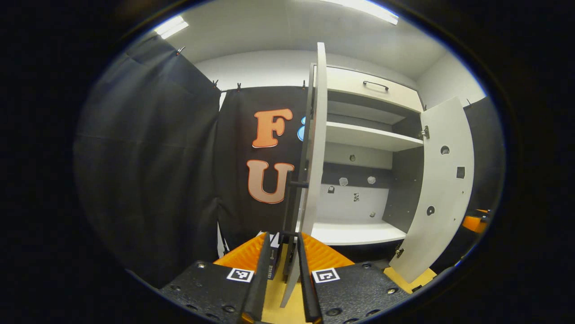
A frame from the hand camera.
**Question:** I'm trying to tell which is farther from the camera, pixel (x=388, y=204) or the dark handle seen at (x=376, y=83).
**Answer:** Pixel (x=388, y=204).

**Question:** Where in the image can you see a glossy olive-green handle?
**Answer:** No glossy olive-green handle visible.

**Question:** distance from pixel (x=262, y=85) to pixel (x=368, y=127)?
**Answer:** 903 millimeters.

